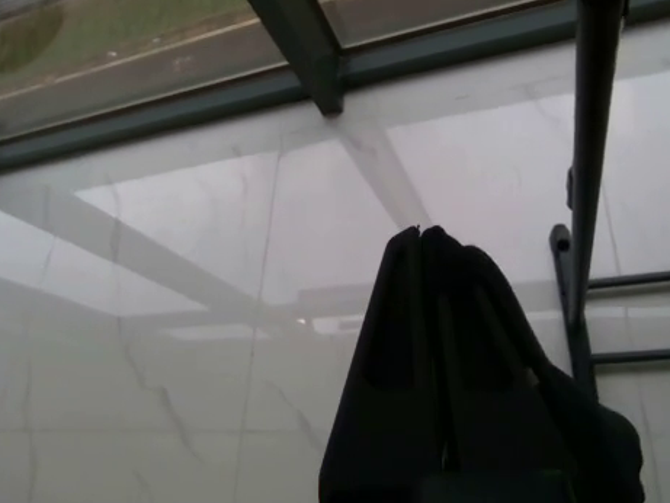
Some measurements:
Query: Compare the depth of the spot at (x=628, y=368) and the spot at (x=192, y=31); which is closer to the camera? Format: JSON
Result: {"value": "spot at (x=628, y=368)"}
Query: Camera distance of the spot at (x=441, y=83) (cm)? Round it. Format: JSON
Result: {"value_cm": 115}
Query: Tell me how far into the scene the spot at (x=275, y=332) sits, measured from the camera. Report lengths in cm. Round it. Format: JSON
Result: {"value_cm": 109}
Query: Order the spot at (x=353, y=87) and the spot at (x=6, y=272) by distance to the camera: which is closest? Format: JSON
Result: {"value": "spot at (x=353, y=87)"}
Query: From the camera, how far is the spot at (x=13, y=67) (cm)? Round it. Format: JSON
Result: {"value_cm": 127}
